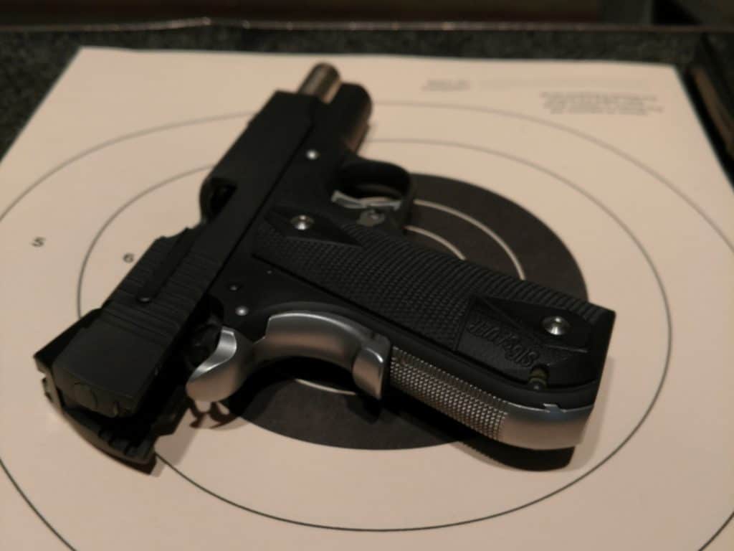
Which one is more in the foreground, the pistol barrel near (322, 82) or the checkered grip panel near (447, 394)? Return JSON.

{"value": "checkered grip panel"}

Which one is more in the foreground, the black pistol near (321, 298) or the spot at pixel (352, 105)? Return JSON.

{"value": "black pistol near (321, 298)"}

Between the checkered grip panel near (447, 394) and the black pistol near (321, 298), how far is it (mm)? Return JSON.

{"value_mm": 44}

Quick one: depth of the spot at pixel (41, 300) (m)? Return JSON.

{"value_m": 0.338}

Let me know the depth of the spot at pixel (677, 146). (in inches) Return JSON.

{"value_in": 15.8}

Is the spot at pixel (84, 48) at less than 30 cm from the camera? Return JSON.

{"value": false}

